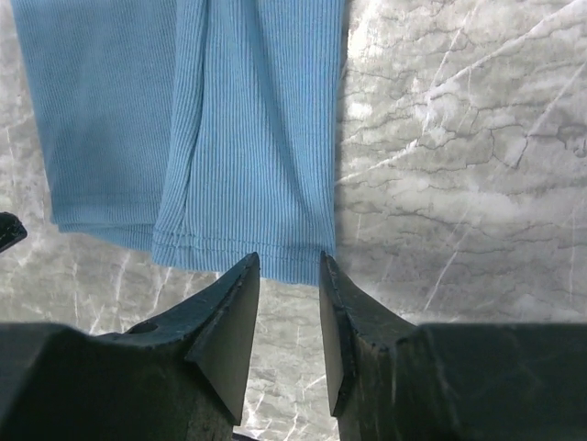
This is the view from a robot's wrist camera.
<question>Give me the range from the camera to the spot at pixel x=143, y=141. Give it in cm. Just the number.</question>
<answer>18.6</answer>
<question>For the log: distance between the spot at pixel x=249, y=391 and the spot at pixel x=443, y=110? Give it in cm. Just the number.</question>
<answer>19.0</answer>
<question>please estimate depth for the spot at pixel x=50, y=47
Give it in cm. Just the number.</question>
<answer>19.2</answer>
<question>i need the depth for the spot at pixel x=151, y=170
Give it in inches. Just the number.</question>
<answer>7.3</answer>
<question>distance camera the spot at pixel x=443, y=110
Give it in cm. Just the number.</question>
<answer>13.9</answer>
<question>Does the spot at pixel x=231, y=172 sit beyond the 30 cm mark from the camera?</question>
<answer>Nope</answer>
